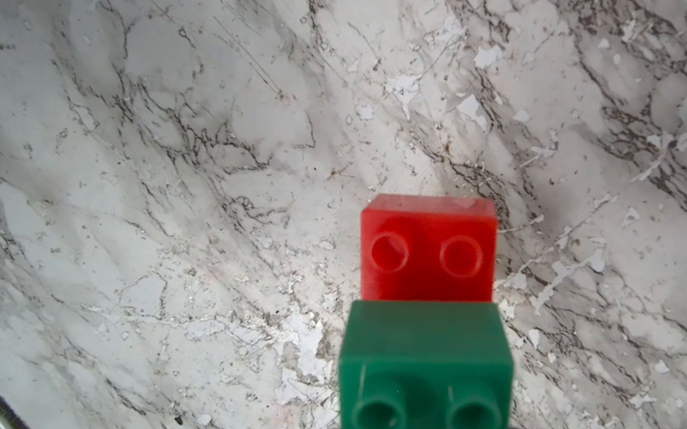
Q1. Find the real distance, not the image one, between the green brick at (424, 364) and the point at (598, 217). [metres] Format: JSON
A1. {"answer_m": 0.166}

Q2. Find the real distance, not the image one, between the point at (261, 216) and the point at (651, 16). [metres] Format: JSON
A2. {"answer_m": 0.209}

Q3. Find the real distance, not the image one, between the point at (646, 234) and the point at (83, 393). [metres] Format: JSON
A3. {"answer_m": 0.328}

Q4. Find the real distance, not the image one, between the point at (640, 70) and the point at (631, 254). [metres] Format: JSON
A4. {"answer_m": 0.081}

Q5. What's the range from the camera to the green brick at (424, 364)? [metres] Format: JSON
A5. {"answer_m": 0.072}

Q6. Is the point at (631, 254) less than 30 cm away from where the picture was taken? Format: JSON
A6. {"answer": true}

